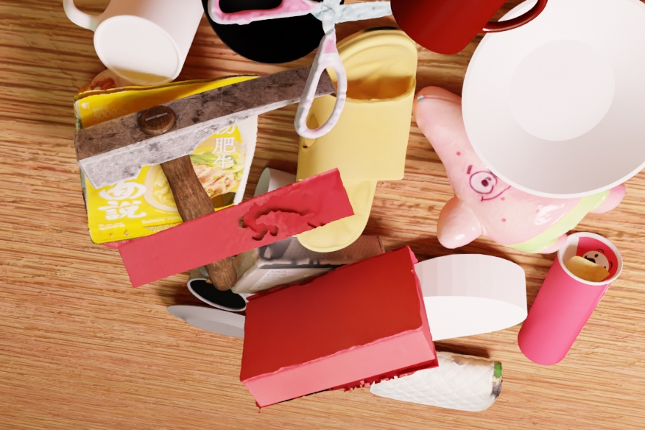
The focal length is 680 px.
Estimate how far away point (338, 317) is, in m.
0.794
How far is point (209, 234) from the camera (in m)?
0.654
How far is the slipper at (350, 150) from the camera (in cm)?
65.1
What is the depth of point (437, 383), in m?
1.021
